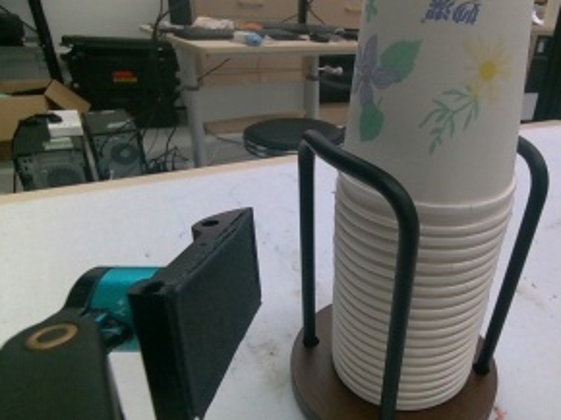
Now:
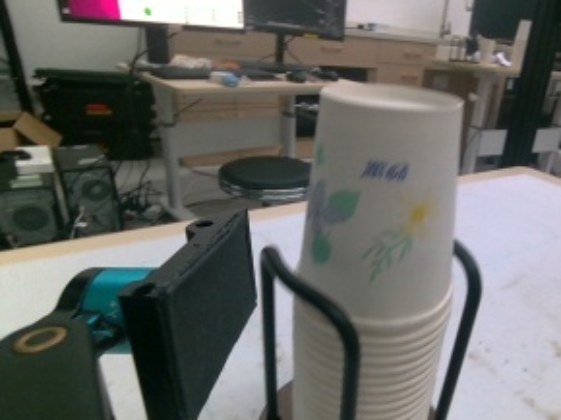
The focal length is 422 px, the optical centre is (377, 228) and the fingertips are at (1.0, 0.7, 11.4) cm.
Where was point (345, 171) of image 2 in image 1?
[402, 16]
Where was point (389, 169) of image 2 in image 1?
[457, 8]
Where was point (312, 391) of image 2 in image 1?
[357, 298]
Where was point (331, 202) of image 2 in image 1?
[385, 60]
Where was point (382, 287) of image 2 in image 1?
[442, 162]
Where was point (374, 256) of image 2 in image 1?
[434, 122]
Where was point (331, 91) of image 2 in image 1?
out of view
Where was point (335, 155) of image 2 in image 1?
[389, 2]
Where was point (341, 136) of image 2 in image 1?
out of view
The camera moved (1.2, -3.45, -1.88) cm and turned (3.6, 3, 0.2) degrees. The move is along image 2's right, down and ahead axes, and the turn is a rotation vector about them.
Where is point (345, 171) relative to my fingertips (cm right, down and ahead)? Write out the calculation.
In image 1: (402, 16)
Lens distortion: small
With the camera's turn undone = (402, 16) rotated by (-3.6, -3, -0.2) degrees = (379, 49)
Parallax in y = 49 − 171 = -122 px
Pixels from centre = 49 − 228 = -179 px
Depth = (focal length × move down − pixels from centre × move ahead) ÷ parallax = (422 × (-3.45) − (-179) × (-1.88)) ÷ (-122) = (-1455.9 − 336.52) ÷ (-122) = -1792.42 ÷ (-122) = 14.7 cm
Right of the camera = (x − centre x) × depth ÷ focal length = (345 − 377) × 14.7 ÷ 422 = -1.1 cm
Down from the camera = (y − centre y) × depth ÷ focal length = (171 − 228) × 14.7 ÷ 422 = -2.0 cm
From the fingertips = (right, down, depth) − fingertips = (-1.1, -2.0, 14.7) − (1.0, 0.7, 11.4) = (-2.1, -2.7, 3.3) cm
Between the fingers? no
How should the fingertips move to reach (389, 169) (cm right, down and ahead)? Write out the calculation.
In image 1: (457, 8)
Lens distortion: small
With the camera's turn undone = (457, 8) rotated by (-3.6, -3, -0.2) degrees = (432, 42)
Parallax in y = 42 − 169 = -127 px
Pixels from centre = 42 − 228 = -186 px
Depth = (focal length × move down − pixels from centre × move ahead) ÷ parallax = (422 × (-3.45) − (-186) × (-1.88)) ÷ (-127) = (-1455.9 − 349.68) ÷ (-127) = -1805.58 ÷ (-127) = 14.2 cm
Right of the camera = (x − centre x) × depth ÷ focal length = (389 − 377) × 14.2 ÷ 422 = 0.4 cm
Down from the camera = (y − centre y) × depth ÷ focal length = (169 − 228) × 14.2 ÷ 422 = -2.0 cm
From the fingertips = (right, down, depth) − fingertips = (0.4, -2.0, 14.2) − (1.0, 0.7, 11.4) = (-0.6, -2.7, 2.8) cm
Between the fingers? no
